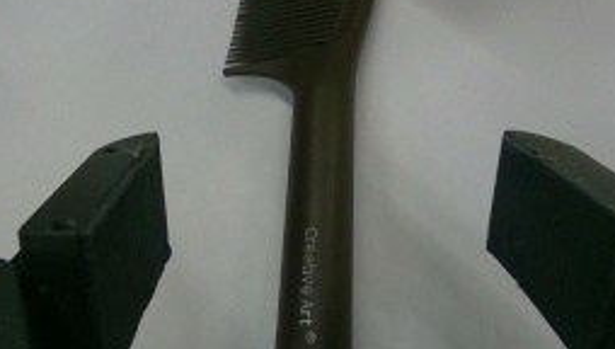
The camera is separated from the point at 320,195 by 0.141 meters.
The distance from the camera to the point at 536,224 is 0.092 meters.
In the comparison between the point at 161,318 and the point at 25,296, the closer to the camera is the point at 25,296.
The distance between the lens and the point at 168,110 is 0.182 meters.
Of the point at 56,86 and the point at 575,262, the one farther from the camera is the point at 56,86.
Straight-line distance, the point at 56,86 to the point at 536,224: 0.179 meters.
